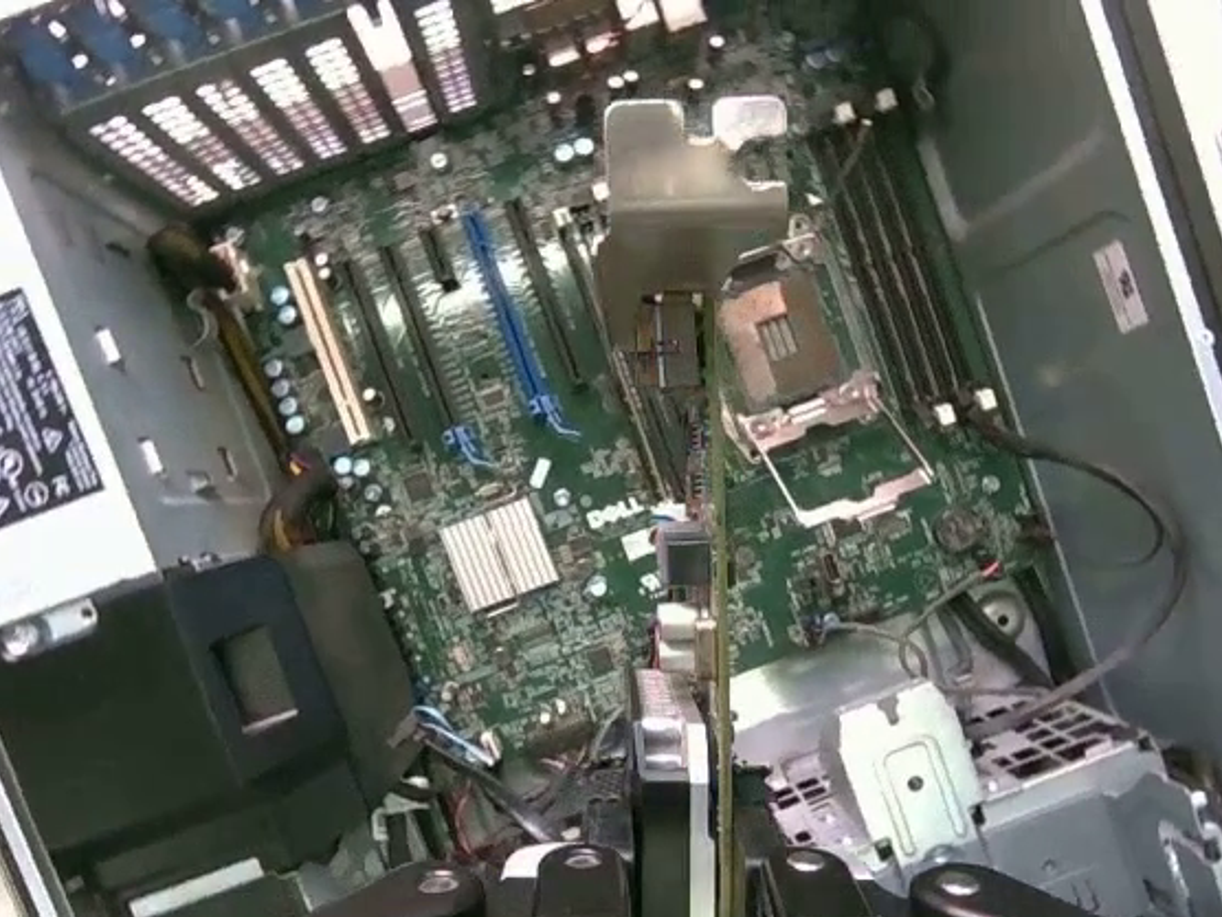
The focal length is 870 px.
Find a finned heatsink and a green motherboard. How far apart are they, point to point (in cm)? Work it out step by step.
Finned heatsink: pixel (500, 550), depth: about 40.2 cm
Green motherboard: pixel (583, 517), depth: about 41.0 cm
Offset in the image plane: about 4.1 cm
Depth offset = 41.0 - 40.2 = 0.8 cm
Distance = sqrt(offset in the image plane^2 + depth offset^2) = sqrt(4.1^2 + 0.8^2) = 4.2 cm
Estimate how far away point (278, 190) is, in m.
0.398
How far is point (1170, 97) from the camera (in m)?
0.259
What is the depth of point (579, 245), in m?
0.401
